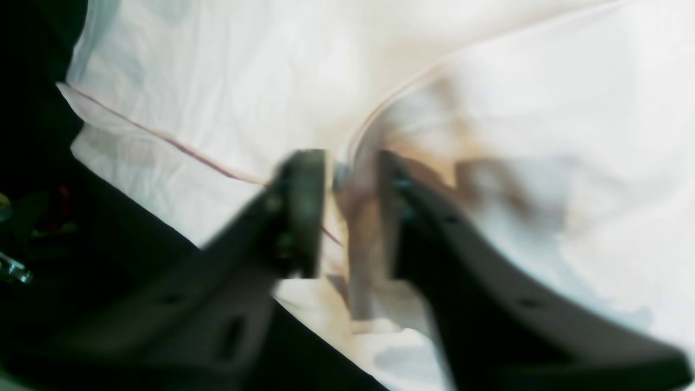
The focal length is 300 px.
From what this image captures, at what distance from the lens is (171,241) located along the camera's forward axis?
0.346 meters

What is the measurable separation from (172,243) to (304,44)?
0.900 ft

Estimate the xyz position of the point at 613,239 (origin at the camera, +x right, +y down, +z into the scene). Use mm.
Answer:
(111, 18, 124)

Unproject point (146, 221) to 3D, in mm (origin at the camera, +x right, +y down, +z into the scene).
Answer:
(-253, 32, 372)

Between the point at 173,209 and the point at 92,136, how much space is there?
197 millimetres

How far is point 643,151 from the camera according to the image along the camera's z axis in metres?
0.130

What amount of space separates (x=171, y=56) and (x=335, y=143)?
202 mm

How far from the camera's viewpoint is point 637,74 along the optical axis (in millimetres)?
127

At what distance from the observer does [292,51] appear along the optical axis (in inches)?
8.25

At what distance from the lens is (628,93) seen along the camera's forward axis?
0.130m

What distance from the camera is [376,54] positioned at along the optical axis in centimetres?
18.3

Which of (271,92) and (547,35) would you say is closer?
(547,35)

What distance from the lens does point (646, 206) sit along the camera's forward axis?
13.0 cm

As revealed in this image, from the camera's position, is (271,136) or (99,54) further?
(99,54)

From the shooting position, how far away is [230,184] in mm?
263

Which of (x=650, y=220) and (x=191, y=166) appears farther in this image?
(x=191, y=166)

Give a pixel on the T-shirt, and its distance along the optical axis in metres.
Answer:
(217,82), 0.253 metres

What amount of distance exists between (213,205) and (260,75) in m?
0.127
